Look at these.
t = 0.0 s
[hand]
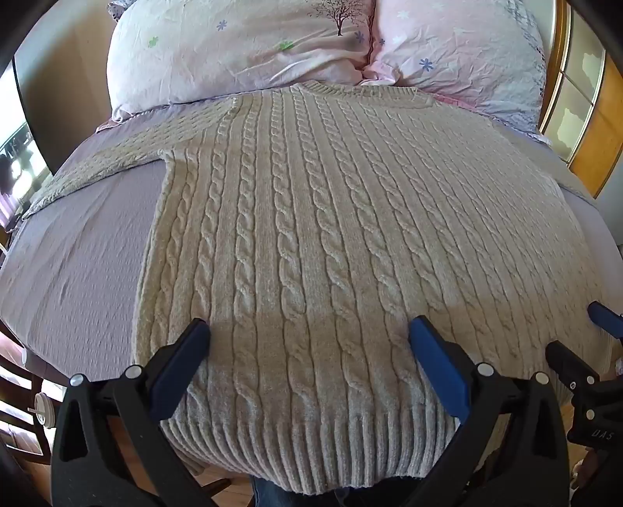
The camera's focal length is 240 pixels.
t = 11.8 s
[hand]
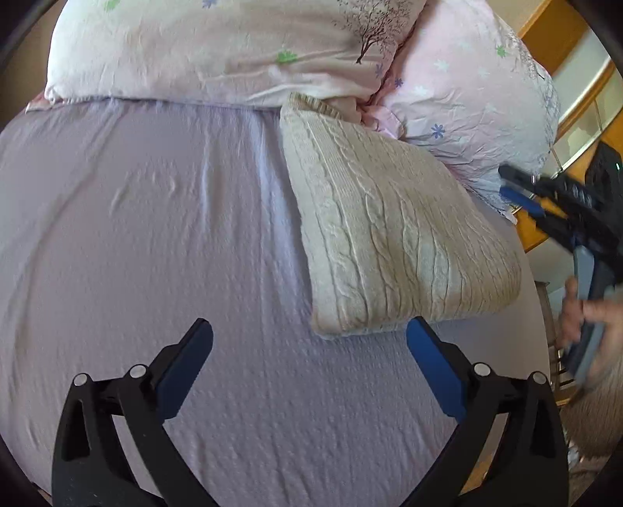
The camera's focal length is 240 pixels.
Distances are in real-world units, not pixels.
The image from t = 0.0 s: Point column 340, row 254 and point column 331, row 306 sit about 31 mm from each other.
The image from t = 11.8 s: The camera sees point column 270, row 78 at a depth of 230 mm.
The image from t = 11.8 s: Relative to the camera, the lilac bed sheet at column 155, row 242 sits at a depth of 155 mm.
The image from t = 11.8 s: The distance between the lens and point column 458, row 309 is 170 mm.
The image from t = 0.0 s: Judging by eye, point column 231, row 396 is 89 mm from the camera.
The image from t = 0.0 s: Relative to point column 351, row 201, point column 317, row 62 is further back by 83 mm.
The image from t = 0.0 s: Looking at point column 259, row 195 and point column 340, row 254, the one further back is point column 259, row 195.
